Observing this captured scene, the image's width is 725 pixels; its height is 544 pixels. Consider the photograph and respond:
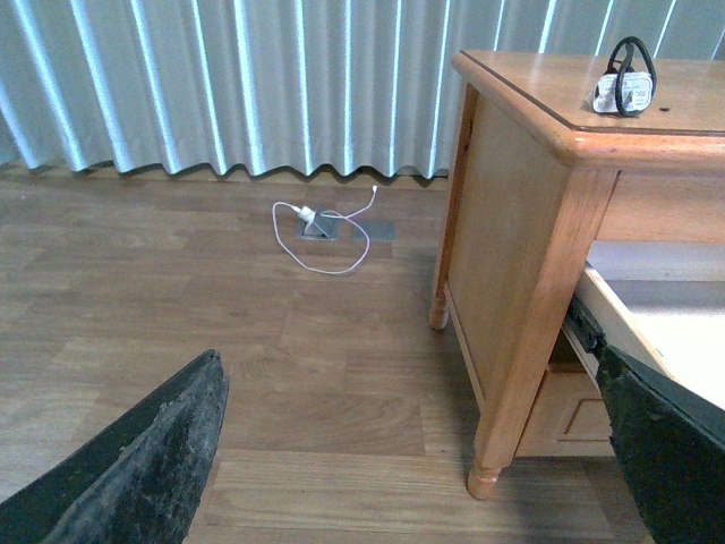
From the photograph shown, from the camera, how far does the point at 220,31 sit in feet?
4.612

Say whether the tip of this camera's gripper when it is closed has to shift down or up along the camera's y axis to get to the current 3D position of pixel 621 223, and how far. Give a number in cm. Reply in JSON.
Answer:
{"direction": "up", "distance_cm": 6.7}

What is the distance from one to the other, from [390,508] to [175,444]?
0.641 meters

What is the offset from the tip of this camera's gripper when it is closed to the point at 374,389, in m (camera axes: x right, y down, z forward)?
(0.014, 0.184, 0.737)

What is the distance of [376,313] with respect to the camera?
3.396ft

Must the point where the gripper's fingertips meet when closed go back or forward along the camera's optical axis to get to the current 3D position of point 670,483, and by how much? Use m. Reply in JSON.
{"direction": "back", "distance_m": 0.023}

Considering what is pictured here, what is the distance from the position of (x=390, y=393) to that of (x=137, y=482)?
783 mm

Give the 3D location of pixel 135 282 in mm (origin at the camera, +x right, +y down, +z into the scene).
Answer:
(-567, 11, 1125)

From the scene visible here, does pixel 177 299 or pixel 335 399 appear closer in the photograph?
pixel 335 399

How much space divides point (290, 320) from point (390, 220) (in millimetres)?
594

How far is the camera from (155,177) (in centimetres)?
176.1

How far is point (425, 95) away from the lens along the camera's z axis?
1.576 m

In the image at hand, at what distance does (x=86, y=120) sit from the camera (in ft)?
5.189

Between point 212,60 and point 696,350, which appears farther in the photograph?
point 212,60

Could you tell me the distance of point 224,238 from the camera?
1334 mm

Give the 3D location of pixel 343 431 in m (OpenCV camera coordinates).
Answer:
(-0.031, 0.256, 0.756)

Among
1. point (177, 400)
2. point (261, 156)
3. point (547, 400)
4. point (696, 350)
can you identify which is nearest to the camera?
point (177, 400)

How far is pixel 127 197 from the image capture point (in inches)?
62.68

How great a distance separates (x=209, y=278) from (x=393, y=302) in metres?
0.474

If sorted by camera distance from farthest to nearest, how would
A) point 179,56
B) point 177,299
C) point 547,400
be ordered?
point 179,56 > point 177,299 > point 547,400

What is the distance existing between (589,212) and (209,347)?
77.9 centimetres

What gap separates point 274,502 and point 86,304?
70.0 centimetres

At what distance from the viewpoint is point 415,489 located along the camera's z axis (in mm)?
667

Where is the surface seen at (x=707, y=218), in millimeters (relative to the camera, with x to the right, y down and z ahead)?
(288, -50, 374)

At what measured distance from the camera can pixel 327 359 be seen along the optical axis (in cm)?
90.3

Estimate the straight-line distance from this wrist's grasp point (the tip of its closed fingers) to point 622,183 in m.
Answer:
0.333

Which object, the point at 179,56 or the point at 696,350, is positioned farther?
the point at 179,56
